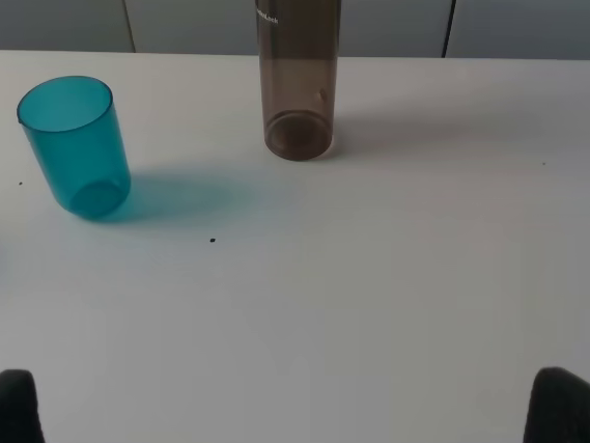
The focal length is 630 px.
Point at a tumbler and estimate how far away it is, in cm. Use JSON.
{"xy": [75, 146], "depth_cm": 42.3}
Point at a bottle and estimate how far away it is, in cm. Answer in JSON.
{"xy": [299, 71], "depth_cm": 45.3}
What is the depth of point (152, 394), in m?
0.377
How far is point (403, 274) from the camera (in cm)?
43.5
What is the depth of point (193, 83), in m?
0.599
